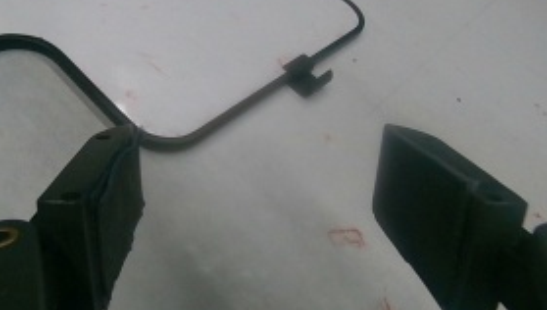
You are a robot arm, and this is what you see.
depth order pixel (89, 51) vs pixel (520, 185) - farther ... pixel (520, 185)
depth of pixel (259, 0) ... 22 cm
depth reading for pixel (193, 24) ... 20 cm
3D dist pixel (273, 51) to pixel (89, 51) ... 8 cm
